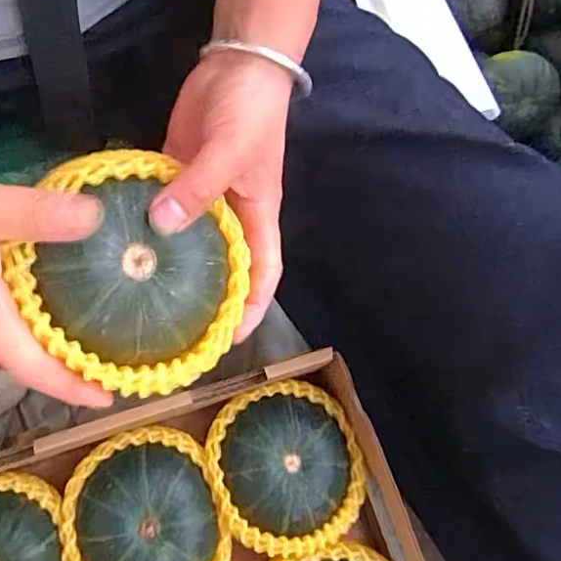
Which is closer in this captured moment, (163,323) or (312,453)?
(163,323)

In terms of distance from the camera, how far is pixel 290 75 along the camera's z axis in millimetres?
291

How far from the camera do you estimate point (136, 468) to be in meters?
0.407

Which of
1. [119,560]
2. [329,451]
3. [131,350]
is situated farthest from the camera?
[329,451]

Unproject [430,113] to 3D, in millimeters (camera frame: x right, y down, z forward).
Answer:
(89, -103, 339)

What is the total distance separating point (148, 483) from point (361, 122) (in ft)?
0.947

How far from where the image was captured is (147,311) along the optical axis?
26.1 centimetres

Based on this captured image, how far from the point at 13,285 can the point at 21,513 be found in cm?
22.1

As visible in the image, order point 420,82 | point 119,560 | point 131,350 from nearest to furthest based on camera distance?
point 131,350 → point 420,82 → point 119,560

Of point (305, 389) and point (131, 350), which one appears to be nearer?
point (131, 350)

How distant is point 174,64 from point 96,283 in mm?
181

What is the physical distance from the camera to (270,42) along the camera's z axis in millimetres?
280

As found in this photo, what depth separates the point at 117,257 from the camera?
0.257 m

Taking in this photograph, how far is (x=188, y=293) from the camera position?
0.270 meters

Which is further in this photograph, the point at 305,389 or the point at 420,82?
the point at 305,389

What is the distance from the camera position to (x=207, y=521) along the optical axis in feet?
1.387

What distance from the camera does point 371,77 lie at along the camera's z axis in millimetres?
347

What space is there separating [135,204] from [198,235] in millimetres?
36

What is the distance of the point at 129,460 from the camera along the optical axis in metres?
0.411

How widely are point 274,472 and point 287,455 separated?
0.049ft

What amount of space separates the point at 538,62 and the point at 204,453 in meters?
0.520

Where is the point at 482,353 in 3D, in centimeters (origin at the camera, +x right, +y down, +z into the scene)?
(11.9, 4.1, 36.4)

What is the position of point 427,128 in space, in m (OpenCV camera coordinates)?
(0.087, -0.094, 0.339)
